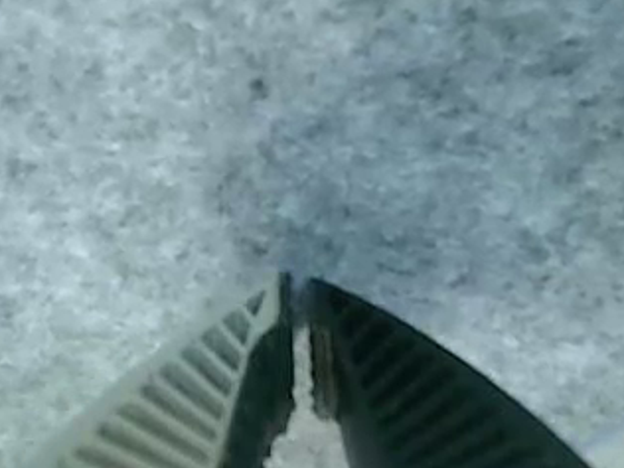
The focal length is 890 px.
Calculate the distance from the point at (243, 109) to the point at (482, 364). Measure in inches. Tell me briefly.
From the point at (243, 109) to the point at (482, 364) it is 2.1 in.
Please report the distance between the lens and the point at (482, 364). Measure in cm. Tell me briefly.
The distance between the lens and the point at (482, 364) is 12.8 cm.
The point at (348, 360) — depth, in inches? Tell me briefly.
The distance from the camera to the point at (348, 360) is 4.2 in.
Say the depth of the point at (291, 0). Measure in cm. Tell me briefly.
In camera coordinates, the point at (291, 0) has a depth of 9.2 cm.
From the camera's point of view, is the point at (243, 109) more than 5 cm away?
Yes
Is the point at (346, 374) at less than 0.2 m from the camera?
Yes
